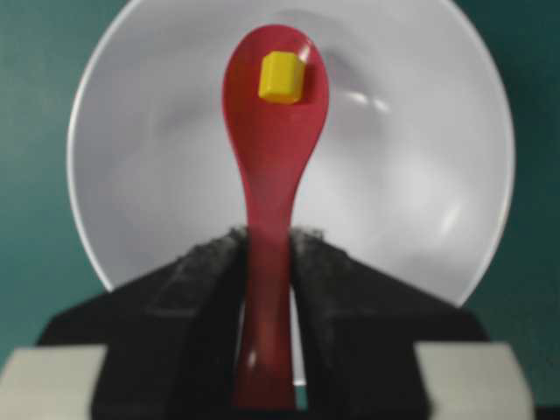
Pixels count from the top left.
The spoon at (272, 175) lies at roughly 7 inches from the camera.
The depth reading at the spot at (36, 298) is 11 inches.
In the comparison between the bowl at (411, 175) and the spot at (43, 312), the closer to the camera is the bowl at (411, 175).
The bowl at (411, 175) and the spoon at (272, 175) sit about 3 inches from each other.
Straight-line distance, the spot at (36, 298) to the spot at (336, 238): 6 inches.
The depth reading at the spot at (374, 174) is 10 inches.
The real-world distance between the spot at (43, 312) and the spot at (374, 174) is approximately 7 inches.
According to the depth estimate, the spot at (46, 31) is 11 inches from the camera.
